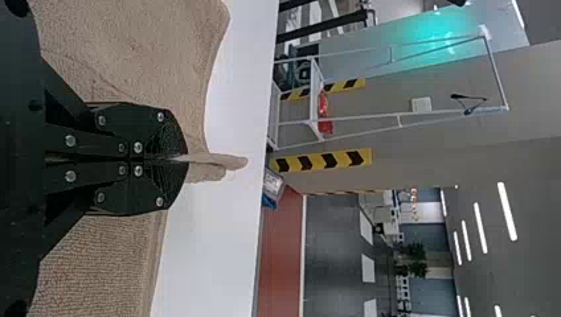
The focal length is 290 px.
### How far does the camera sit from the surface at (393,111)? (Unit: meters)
Approx. 2.05 meters.

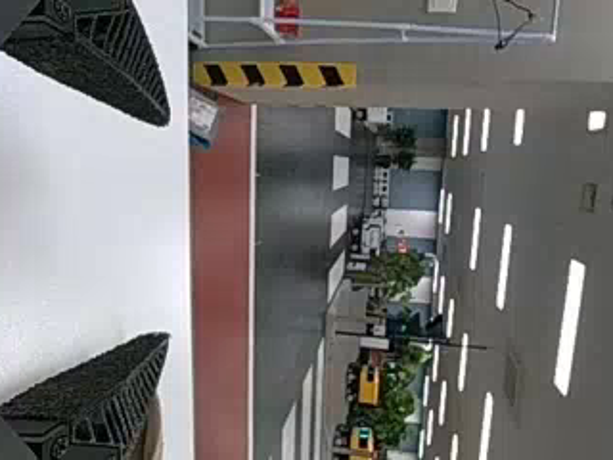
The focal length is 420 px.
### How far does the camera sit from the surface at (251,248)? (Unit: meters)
Approx. 3.22 meters.

